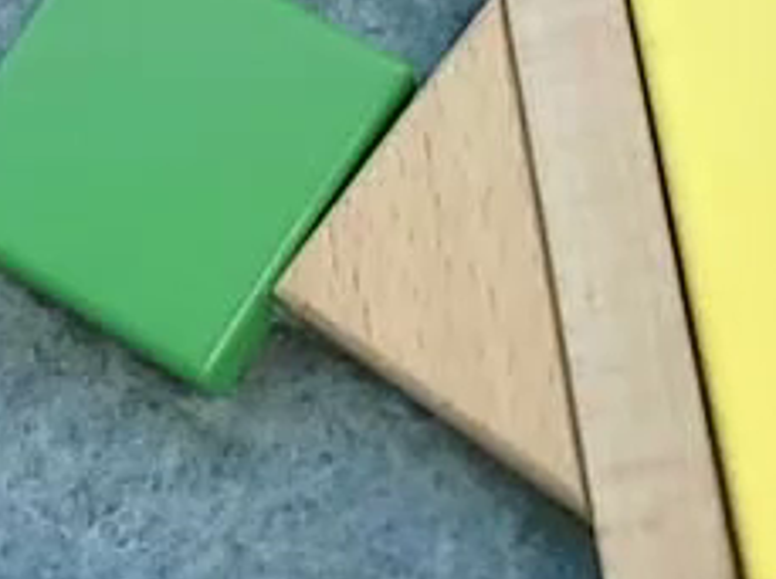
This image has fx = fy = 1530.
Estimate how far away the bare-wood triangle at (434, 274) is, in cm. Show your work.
True span ≈ 2.4 cm
Edges: (280, 300), (544, 256)
Span in the image = sqrt((544 - 280)^2 + (300 - 256)^2) = 268 px
Depth = focal length * true span / span in the image = 1530 * 2.4 / 268 = 13.7 cm
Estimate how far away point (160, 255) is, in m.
0.143
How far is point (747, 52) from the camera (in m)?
0.132
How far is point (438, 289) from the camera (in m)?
0.138
